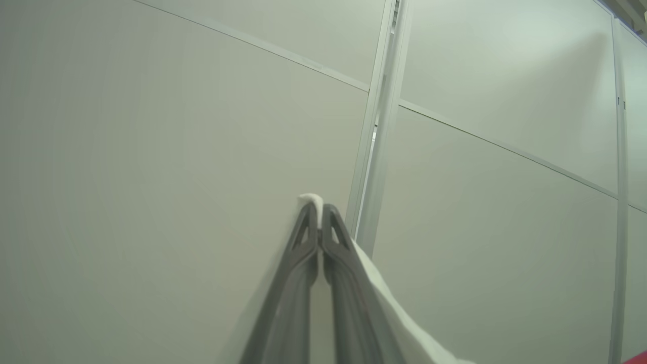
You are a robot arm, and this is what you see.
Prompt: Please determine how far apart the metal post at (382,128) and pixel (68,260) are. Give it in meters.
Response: 0.522 m

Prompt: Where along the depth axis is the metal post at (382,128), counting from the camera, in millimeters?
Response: 475 mm

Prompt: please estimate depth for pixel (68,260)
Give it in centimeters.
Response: 31.6 cm

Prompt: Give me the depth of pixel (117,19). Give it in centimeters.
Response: 33.9 cm

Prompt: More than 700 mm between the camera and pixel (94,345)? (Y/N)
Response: N

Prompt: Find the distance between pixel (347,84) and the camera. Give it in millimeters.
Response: 453 mm

